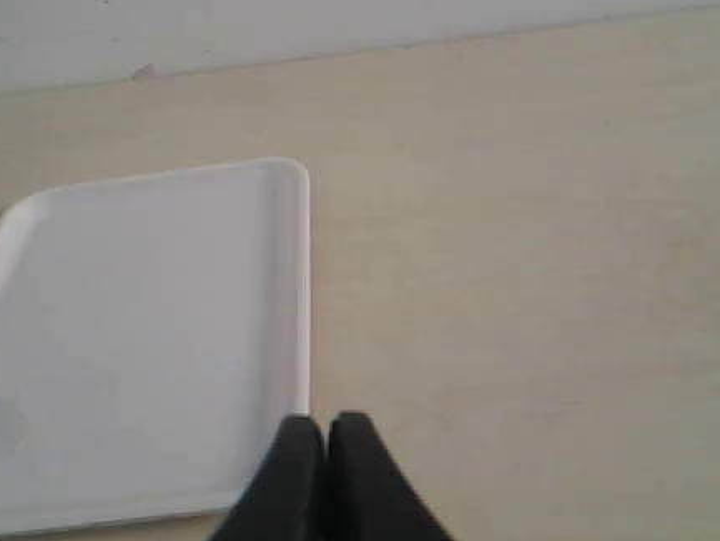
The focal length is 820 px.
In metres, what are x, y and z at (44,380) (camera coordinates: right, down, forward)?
(-0.152, 0.053, 0.392)

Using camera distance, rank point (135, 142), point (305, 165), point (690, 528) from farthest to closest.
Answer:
point (135, 142), point (305, 165), point (690, 528)

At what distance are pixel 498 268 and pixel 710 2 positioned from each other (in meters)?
0.352

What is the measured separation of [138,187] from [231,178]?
62mm

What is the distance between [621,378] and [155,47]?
47.8 cm

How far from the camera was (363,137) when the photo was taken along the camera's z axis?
551 millimetres

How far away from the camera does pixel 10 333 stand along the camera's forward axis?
16.68 inches

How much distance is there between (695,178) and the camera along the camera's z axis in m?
0.460

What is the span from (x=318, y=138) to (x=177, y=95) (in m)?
0.154

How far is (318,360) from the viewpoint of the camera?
0.383m

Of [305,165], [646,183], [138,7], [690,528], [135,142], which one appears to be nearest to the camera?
[690,528]

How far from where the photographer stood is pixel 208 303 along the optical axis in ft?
1.386

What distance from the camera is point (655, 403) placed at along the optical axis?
338mm

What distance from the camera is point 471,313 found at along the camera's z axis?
395 mm

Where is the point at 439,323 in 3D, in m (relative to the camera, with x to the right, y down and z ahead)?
(0.038, 0.025, 0.393)

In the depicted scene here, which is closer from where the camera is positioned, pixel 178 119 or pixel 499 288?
pixel 499 288

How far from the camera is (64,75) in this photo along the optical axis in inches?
26.99

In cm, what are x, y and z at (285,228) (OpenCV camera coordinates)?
(-4.3, -2.4, 46.3)

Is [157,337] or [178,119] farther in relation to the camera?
[178,119]

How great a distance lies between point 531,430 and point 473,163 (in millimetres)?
212

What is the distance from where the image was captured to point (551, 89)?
22.39 inches

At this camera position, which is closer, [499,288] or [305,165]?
[499,288]

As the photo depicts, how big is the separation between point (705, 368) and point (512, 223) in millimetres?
134
